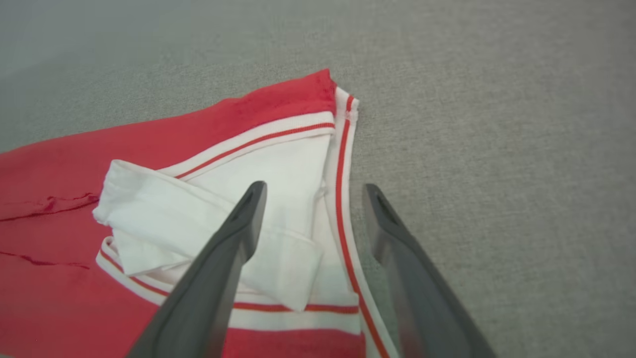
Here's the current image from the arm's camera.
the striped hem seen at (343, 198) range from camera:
5.4 inches
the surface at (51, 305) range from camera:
5.5 inches
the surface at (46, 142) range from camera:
8.0 inches
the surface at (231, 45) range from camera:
8.5 inches
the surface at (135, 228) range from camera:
5.1 inches
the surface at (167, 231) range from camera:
5.0 inches
